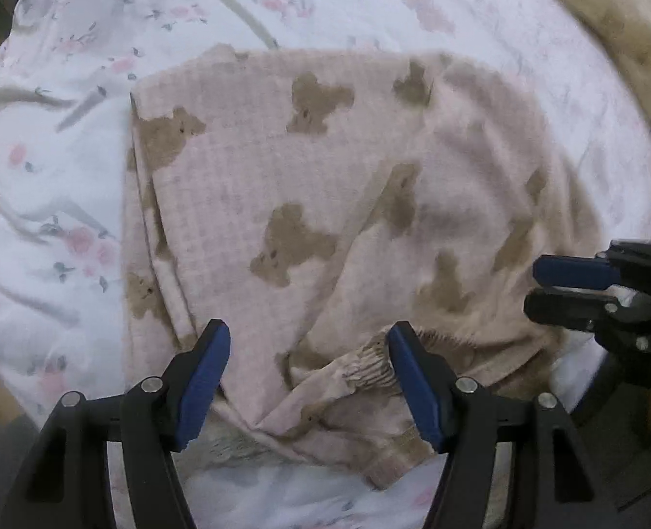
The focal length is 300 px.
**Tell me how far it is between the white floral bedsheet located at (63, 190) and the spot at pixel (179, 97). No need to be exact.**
About 10cm

